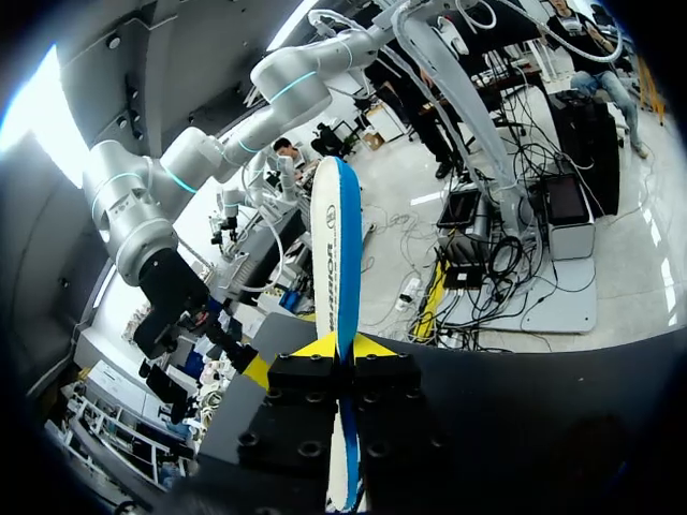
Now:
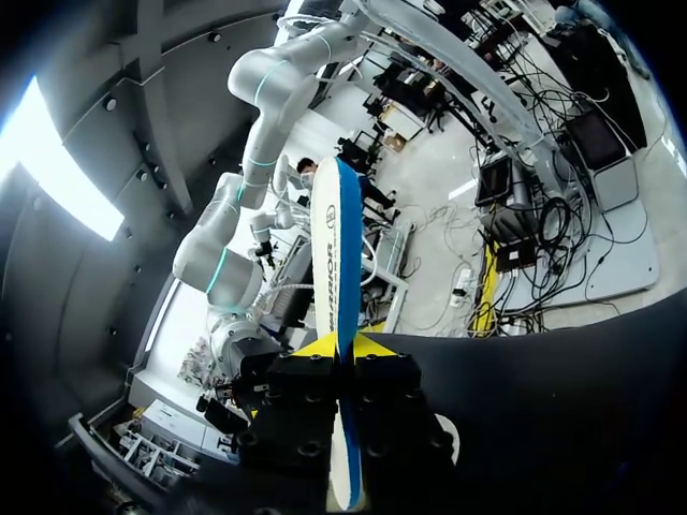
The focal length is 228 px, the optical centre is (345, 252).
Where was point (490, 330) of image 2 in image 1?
[428, 338]
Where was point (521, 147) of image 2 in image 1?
[492, 184]
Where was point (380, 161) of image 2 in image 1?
[353, 154]
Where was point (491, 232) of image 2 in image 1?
[445, 252]
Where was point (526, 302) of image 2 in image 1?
[465, 319]
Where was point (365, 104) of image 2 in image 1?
[354, 96]
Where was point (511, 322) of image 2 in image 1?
[449, 334]
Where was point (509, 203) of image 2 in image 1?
[468, 232]
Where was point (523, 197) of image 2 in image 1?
[482, 230]
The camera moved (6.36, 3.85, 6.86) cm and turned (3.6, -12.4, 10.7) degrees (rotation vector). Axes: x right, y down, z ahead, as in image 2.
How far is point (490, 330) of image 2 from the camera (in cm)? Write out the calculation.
Match in image 1: (428, 338)
Lens distortion: too large to triangulate
Depth: about 80.3 cm
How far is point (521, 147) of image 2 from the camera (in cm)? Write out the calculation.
Match in image 1: (492, 184)
Lens distortion: too large to triangulate
Depth: about 73.7 cm
